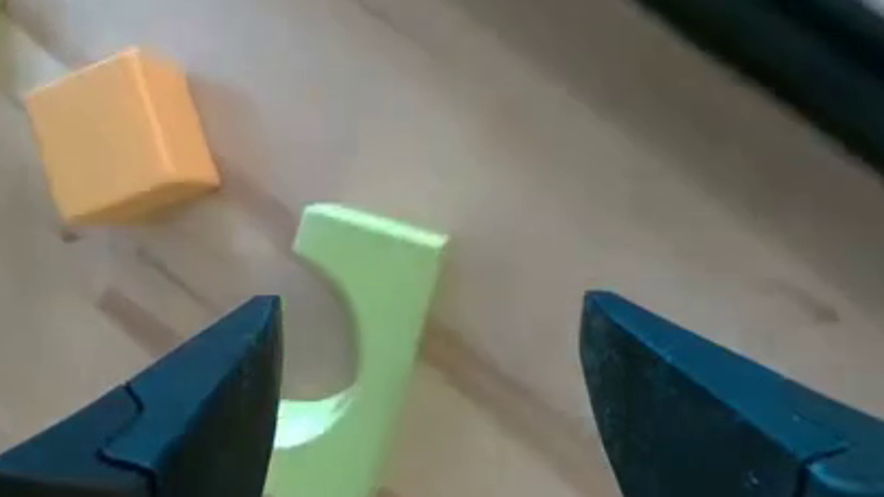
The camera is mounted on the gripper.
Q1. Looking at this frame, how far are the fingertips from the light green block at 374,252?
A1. Something like 3.5 cm.

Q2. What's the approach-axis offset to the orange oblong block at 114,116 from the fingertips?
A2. 5.2 cm from the fingertips.

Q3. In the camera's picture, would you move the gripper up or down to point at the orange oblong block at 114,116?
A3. That's a move up.

